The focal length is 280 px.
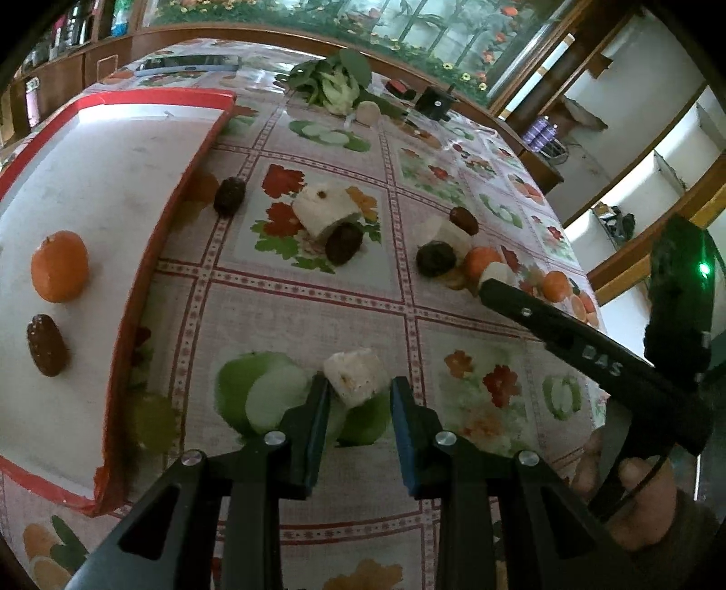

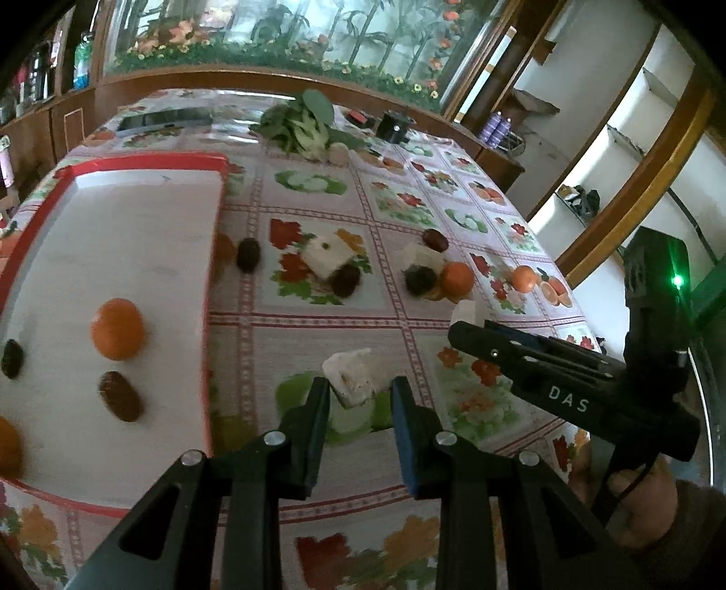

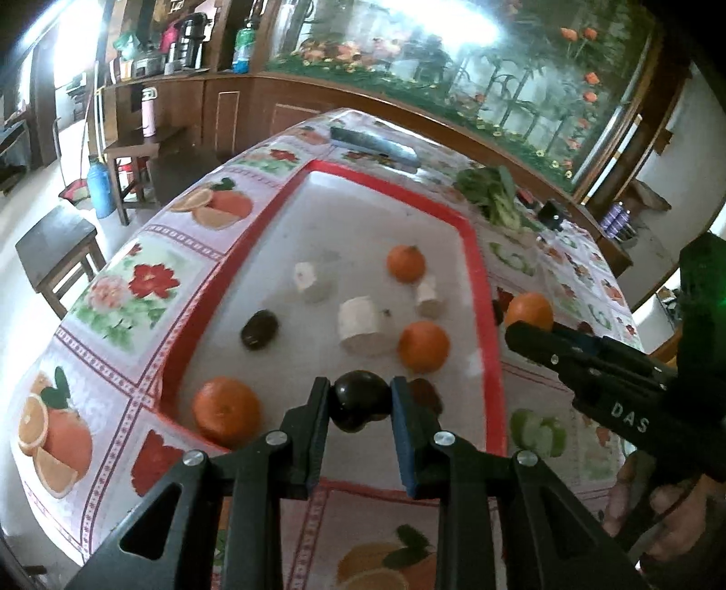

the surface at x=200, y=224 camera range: 20.7 centimeters
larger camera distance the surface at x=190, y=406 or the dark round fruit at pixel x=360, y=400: the surface at x=190, y=406
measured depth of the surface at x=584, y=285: 41.3 centimeters
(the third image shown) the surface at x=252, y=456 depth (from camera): 6.6 centimeters
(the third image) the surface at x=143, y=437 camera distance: 11.2 centimeters
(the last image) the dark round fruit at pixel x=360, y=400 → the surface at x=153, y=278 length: 17.3 centimeters
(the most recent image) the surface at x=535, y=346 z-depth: 13.4 centimeters
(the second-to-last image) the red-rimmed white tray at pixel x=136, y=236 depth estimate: 16.9 centimeters
